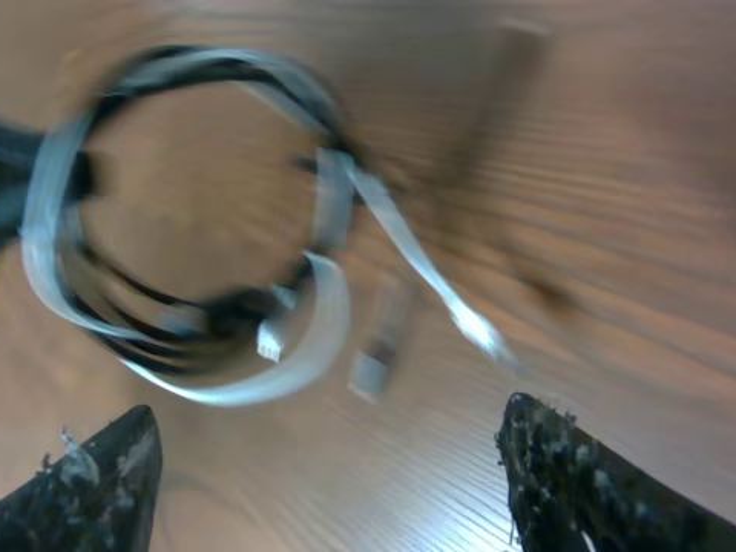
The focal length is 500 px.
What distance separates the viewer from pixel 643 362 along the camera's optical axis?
232 mm

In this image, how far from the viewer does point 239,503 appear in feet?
1.14

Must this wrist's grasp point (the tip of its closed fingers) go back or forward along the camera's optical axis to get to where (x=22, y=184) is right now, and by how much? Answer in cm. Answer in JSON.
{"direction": "forward", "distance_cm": 5.8}

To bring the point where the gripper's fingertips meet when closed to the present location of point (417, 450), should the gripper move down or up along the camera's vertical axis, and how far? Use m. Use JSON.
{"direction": "down", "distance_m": 0.063}

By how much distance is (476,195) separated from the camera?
0.30 m

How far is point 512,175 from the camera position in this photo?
287mm

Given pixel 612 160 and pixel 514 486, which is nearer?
pixel 514 486

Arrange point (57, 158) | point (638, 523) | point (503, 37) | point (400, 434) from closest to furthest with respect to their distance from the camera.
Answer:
point (638, 523), point (57, 158), point (400, 434), point (503, 37)

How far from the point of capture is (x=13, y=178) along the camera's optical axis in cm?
15.1

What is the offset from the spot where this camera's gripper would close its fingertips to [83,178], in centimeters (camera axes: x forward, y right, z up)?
(6.7, -8.8, 6.8)

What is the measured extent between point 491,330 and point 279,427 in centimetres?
16.2

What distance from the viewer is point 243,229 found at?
41.2 cm

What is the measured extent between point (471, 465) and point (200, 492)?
224 millimetres

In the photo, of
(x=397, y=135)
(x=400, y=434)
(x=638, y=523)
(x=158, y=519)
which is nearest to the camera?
(x=638, y=523)

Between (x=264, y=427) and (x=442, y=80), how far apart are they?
0.871ft

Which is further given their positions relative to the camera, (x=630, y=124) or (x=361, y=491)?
(x=361, y=491)

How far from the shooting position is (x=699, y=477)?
0.696 ft

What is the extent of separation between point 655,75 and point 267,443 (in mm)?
315

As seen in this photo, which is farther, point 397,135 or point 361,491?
point 397,135

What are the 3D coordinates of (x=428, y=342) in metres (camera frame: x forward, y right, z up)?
(0.293, 0.034, -0.039)

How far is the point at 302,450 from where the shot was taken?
32.6 cm

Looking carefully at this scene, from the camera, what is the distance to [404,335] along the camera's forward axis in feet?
0.99

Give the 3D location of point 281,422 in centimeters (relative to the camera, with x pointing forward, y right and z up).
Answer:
(34.2, -6.1, -10.2)

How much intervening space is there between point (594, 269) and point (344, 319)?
15.1 cm

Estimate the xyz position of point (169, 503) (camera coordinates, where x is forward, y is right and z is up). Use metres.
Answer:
(0.390, -0.161, -0.186)

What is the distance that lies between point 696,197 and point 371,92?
216mm

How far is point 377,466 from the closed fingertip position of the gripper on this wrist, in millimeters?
213
